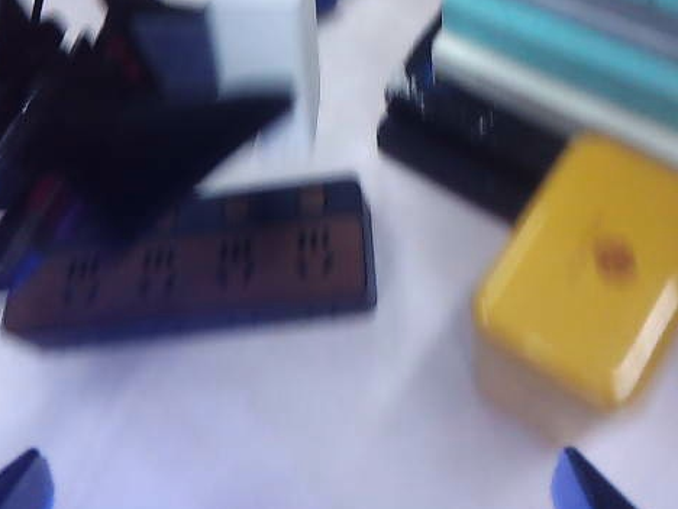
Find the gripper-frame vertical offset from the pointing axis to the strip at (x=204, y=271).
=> 13.1 cm down
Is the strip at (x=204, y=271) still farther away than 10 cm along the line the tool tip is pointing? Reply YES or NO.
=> YES
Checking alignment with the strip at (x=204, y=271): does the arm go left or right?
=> left
